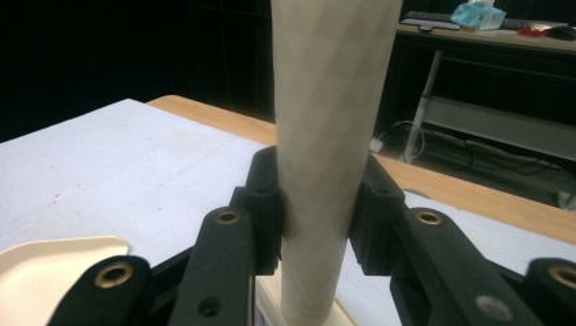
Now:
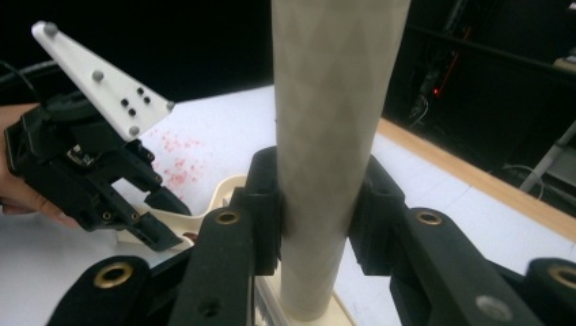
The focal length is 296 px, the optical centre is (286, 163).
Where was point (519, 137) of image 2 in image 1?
[396, 96]
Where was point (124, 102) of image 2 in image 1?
out of view
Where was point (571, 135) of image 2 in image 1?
[430, 86]
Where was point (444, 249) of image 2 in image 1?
on the gripper
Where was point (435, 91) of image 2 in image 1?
hidden
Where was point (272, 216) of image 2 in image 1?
on the gripper
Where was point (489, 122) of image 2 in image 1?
hidden
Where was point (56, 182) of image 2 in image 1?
out of view
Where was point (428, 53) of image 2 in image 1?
hidden
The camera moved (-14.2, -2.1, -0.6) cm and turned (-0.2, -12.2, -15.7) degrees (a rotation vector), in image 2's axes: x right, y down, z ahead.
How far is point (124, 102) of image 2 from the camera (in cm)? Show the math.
Same point in image 1: out of view, so can't triangulate
Depth ~ 18.0 cm
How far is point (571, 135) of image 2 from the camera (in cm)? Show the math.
Same point in image 1: (430, 86)
Lens distortion: small
With the camera's turn undone = (430, 86) rotated by (0.2, 12.2, 15.7) degrees = (537, 131)
Parallax in x = 537 - 571 = -34 px
Pixels from centre = 537 - 286 = 251 px
Depth = (focal length * move right - pixels from centre * move ahead) / parallax = (296 * (-14.2) - 251 * (-0.6)) / (-34) = (-4203.2 - (-150.6)) / (-34) = -4052.6 / (-34) = 119.2 cm
